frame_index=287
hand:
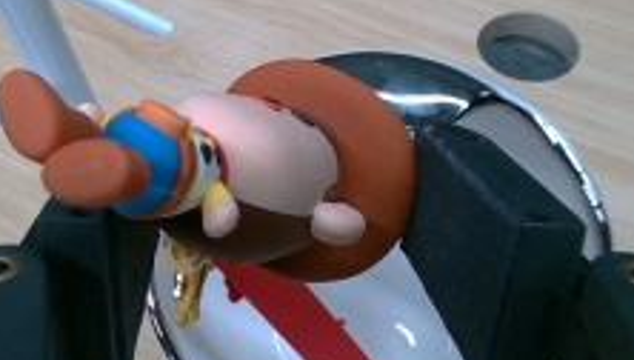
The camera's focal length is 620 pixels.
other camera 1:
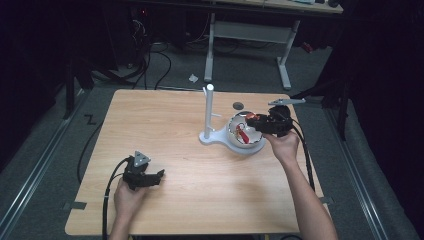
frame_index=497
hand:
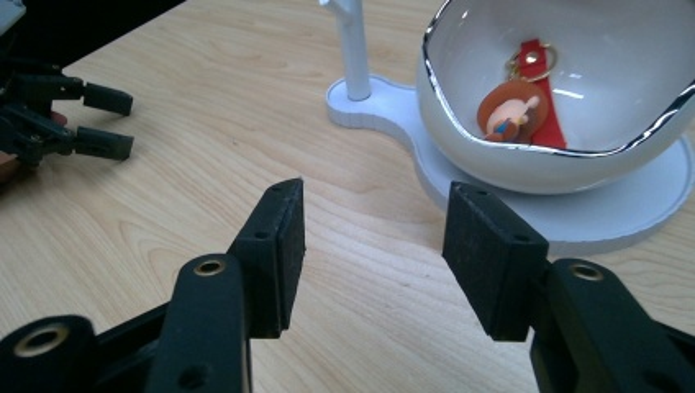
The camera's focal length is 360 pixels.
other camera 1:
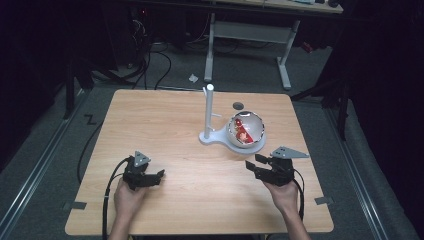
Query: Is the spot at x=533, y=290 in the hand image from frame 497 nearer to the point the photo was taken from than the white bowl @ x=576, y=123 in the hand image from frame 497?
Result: Yes
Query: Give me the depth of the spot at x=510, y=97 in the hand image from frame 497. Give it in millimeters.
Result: 211 millimetres
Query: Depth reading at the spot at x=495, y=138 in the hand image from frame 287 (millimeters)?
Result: 187 millimetres
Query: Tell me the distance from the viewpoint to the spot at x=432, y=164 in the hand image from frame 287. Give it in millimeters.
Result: 95 millimetres
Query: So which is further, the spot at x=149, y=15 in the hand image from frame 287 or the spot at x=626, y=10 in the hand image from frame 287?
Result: The spot at x=626, y=10 in the hand image from frame 287
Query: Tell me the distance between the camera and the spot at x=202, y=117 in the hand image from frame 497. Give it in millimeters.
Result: 341 millimetres
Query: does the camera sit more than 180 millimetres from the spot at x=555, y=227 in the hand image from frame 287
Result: No
